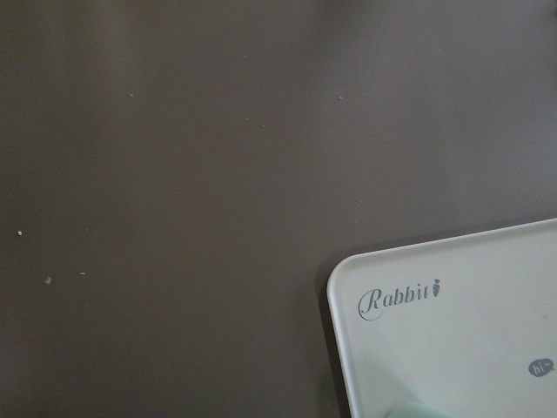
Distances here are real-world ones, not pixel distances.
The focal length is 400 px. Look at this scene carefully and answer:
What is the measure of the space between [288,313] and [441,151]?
0.23 m

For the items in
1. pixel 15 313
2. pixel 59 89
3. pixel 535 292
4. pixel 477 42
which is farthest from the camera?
pixel 477 42

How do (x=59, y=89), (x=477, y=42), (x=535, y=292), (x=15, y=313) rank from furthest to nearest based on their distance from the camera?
(x=477, y=42)
(x=535, y=292)
(x=59, y=89)
(x=15, y=313)

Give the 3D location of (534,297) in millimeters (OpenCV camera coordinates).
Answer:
(261, 88, 410)

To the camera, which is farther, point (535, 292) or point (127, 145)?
point (535, 292)

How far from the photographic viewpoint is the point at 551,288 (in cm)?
41.4

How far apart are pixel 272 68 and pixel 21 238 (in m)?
0.28

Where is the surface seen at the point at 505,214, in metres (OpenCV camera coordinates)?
(0.236, 0.004, 0.420)

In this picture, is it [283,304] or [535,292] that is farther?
[535,292]

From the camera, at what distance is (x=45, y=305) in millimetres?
345

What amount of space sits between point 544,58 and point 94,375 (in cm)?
56.7

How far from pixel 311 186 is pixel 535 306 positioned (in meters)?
0.26

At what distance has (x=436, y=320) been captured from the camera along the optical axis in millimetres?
391

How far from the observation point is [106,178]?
369 mm

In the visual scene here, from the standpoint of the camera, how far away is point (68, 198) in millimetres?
361

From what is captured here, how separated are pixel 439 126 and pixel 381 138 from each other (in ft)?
0.22

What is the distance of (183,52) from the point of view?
15.63 inches

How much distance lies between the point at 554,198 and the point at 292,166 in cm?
28.6

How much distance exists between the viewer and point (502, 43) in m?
0.45

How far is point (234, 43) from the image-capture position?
406 millimetres

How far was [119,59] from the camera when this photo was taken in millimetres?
387

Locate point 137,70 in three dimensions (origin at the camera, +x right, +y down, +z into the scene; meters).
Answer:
(-0.136, -0.134, 0.388)
